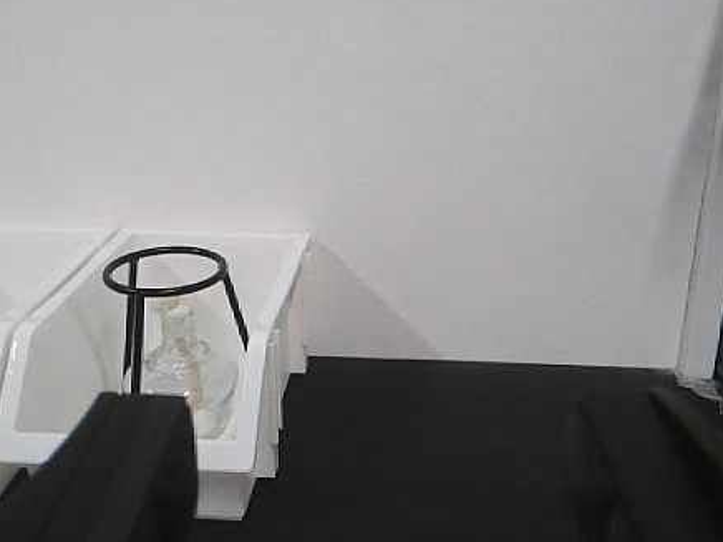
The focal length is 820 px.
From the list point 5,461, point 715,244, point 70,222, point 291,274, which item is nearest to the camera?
point 5,461

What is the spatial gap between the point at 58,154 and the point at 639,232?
1.546 ft

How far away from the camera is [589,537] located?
100 mm

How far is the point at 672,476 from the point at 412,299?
1.974ft

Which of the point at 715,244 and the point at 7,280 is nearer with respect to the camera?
the point at 715,244

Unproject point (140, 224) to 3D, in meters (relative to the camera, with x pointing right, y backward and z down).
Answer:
(-0.184, -0.684, -0.039)

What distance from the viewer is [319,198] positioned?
0.664m

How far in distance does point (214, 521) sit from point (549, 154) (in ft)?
1.187

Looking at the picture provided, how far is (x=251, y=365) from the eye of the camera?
1.635 ft

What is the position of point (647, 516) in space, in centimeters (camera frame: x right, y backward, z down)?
(2.9, -8.5, 2.5)

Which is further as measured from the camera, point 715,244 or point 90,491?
point 715,244

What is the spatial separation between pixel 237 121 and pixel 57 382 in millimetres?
236

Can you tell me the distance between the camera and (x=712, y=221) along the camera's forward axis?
637mm

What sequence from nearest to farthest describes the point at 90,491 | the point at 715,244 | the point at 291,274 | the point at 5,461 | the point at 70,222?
the point at 90,491 < the point at 5,461 < the point at 291,274 < the point at 715,244 < the point at 70,222

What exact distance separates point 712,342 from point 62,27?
1.870 ft

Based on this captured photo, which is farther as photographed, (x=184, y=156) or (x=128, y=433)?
(x=184, y=156)

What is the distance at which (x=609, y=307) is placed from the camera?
2.237 ft

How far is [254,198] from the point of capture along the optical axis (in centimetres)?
66.8

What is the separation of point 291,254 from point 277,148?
0.287 feet

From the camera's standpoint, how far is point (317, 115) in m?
0.639

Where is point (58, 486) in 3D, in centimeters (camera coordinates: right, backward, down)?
(-3.1, -8.7, 2.2)

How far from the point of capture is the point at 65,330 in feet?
1.839

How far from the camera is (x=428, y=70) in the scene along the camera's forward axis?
620mm
